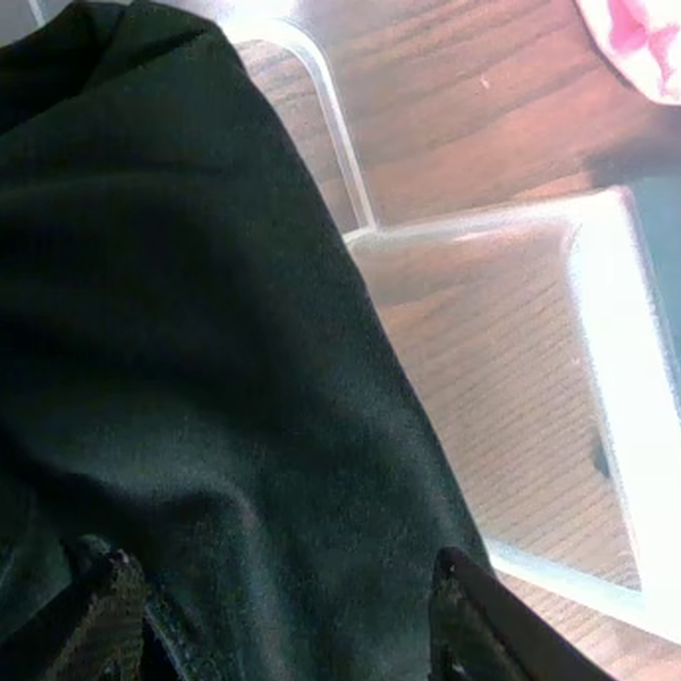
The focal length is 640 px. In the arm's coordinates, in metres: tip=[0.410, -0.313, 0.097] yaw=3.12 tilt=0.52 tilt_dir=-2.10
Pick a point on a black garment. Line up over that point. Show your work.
Black garment: at (40, 352)
Spot straight below the gripper: (216, 519)
Error right in the image ≈ -0.035 m
Error up in the image ≈ 0.033 m
Image right, in the arm's axes = (cos(yaw), sin(yaw)) = (cos(3.12), sin(3.12)) = (-1.000, 0.022)
Image up, in the arm's axes = (-sin(yaw), cos(yaw)) = (-0.022, -1.000)
Move = error right × image right + error up × image up = -0.035 × (-1.000, 0.022) + 0.033 × (-0.022, -1.000) = (0.034, -0.034) m
Goal = tip + move = (0.410, -0.313) + (0.034, -0.034) = (0.444, -0.347) m
Length of the move = √(0.034² + (-0.034)²) = 0.048 m
Already lined up (within 0.02 m)? 0.048 ≥ 0.02, so no
